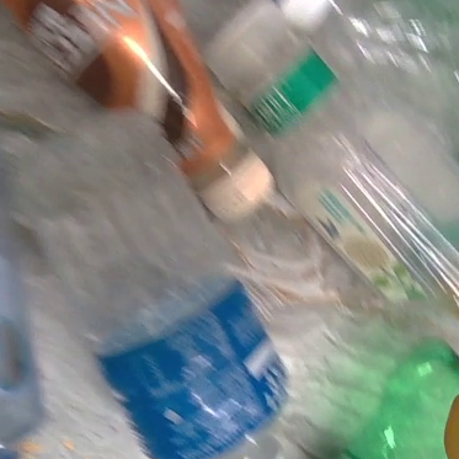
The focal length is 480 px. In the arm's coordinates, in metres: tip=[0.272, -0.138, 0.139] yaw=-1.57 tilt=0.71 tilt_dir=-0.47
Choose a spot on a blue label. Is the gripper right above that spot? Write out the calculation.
Blue label: at (183, 378)
Spot straight below the gripper: (120, 383)
Offset right in the picture ≈ 0.019 m
Offset up in the picture ≈ 0.002 m
Picture right, in the arm's axes = (cos(yaw), sin(yaw)) = (cos(-1.57), sin(-1.57)) = (0.001, -1.000)
Picture up, in the arm's axes = (-sin(yaw), cos(yaw)) = (1.000, 0.001)
Move = offset right × picture right + offset up × picture up = 0.019 × (0.001, -1.000) + 0.002 × (1.000, 0.001) = (0.002, -0.019) m
Target = tip + move = (0.272, -0.138) + (0.002, -0.019) = (0.274, -0.157) m
Distance to move = √(0.002² + (-0.019)²) = 0.019 m
Lined up (within 0.02 m)? 0.019 < 0.02, so yes
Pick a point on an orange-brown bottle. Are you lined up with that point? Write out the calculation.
Orange-brown bottle: at (122, 47)
Spot straight below the gripper: (120, 383)
Offset right in the picture ≈ -0.004 m
Offset up in the picture ≈ 0.119 m
Picture right, in the arm's axes = (cos(yaw), sin(yaw)) = (cos(-1.57), sin(-1.57)) = (0.001, -1.000)
Picture up, in the arm's axes = (-sin(yaw), cos(yaw)) = (1.000, 0.001)
Move = offset right × picture right + offset up × picture up = -0.004 × (0.001, -1.000) + 0.119 × (1.000, 0.001) = (0.119, 0.004) m
Target = tip + move = (0.272, -0.138) + (0.119, 0.004) = (0.391, -0.134) m
Distance to move = √(0.119² + 0.004²) = 0.119 m
Lined up (within 0.02 m)? 0.119 ≥ 0.02, so no
